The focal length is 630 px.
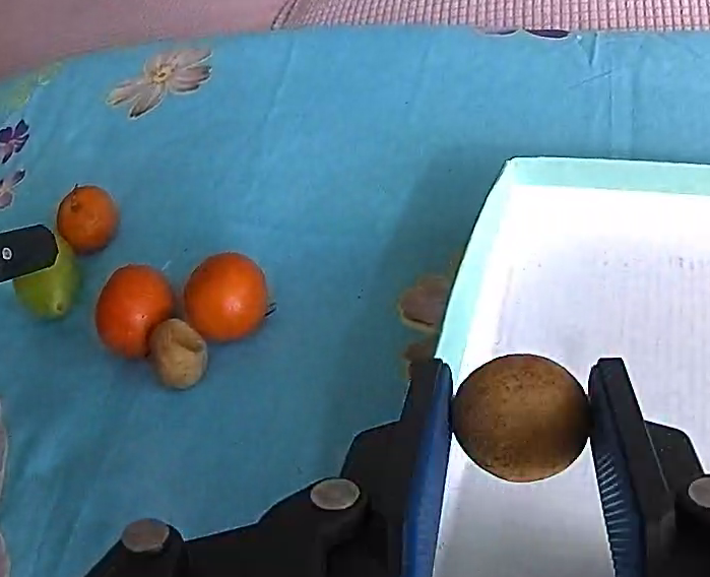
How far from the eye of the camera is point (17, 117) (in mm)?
442

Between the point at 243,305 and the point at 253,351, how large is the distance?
19mm

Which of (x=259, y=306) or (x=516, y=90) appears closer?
(x=259, y=306)

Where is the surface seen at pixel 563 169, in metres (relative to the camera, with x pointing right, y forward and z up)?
(0.077, 0.220, 0.044)

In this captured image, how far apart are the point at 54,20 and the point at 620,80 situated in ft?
2.063

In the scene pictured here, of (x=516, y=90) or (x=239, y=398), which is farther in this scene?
(x=516, y=90)

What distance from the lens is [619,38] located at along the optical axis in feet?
1.041

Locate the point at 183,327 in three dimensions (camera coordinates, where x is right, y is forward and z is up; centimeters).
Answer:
(-7.0, 24.6, -1.7)

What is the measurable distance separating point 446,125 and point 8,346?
256 mm

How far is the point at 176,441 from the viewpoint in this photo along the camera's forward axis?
0.754ft

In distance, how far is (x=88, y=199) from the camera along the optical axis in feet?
1.030

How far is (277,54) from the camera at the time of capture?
39.0cm

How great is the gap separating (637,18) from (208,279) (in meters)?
0.316

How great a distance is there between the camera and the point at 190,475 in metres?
0.219

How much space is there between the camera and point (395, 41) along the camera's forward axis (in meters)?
0.364

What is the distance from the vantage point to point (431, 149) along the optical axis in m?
0.294

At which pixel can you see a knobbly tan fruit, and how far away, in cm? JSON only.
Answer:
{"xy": [180, 350], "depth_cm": 23.7}

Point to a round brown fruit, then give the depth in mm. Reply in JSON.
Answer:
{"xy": [518, 417], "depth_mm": 110}

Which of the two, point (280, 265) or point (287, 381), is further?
point (280, 265)
